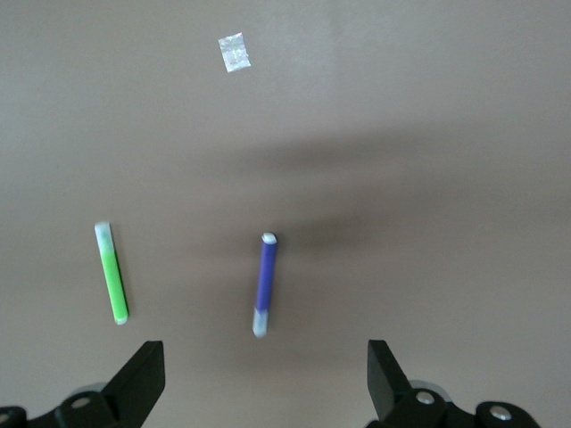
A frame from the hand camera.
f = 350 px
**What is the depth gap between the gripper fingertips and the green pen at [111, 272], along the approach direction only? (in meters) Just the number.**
0.244

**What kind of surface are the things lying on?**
They are on a plain, smooth, greyish-beige surface.

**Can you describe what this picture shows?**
A green and white marker-like stick and a blue one with pale ends lie apart on a plain greyish surface, with a small shiny silvery-white patch further up. Two black gripper fingers reach in from the bottom corners, and soft shadows fall across the surface.

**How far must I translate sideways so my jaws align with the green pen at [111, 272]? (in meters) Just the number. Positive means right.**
-0.200

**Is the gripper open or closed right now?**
The gripper is open, with its two fingers wide apart.

